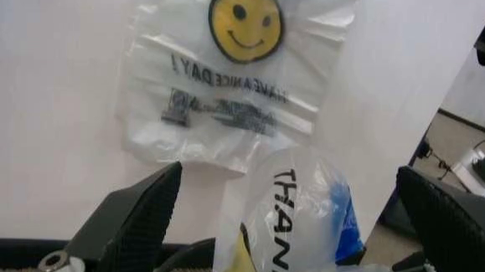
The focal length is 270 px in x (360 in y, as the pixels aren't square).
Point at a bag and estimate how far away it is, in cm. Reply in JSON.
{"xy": [233, 48], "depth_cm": 39.6}
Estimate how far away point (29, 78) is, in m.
0.36
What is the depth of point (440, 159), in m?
1.97
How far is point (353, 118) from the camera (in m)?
0.58
